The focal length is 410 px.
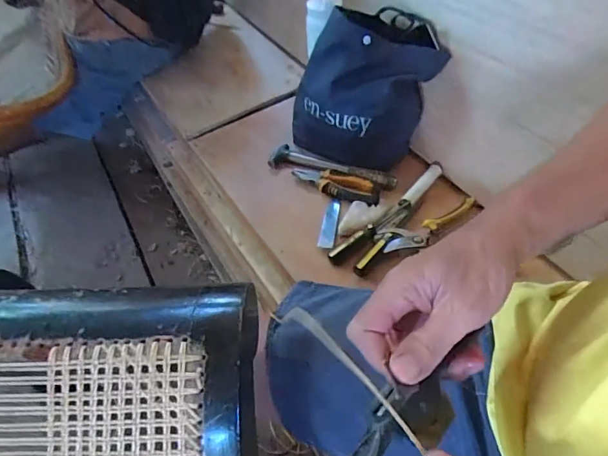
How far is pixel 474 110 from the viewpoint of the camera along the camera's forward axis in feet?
2.088

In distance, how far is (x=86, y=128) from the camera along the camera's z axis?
3.702ft

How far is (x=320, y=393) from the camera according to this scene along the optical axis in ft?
1.484

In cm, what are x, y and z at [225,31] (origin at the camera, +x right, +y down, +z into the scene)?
(-21.3, -53.1, 111.9)

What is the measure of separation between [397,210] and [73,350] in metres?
0.483

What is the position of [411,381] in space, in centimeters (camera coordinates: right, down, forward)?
(6.7, 9.6, 25.8)

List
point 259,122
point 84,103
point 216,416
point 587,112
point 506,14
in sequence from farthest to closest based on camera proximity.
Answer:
point 84,103, point 259,122, point 506,14, point 587,112, point 216,416

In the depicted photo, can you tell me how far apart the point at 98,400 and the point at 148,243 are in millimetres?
763

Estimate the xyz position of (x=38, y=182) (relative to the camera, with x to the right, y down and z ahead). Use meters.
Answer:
(-0.767, -0.132, 1.194)

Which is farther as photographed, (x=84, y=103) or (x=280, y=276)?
(x=84, y=103)

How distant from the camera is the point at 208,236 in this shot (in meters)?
0.861

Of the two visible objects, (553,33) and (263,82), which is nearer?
(553,33)

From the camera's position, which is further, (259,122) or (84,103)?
(84,103)

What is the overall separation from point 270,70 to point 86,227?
24.95 inches

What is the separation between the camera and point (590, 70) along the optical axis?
49.6 cm

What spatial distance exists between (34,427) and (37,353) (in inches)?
2.43

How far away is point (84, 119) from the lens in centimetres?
109.9

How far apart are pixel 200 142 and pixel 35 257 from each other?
56.5 cm

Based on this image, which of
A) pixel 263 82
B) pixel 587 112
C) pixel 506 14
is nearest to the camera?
pixel 587 112

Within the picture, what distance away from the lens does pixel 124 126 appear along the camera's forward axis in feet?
4.431

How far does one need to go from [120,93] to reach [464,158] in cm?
83.7

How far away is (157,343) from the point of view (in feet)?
1.198

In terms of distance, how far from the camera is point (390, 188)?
0.696 m
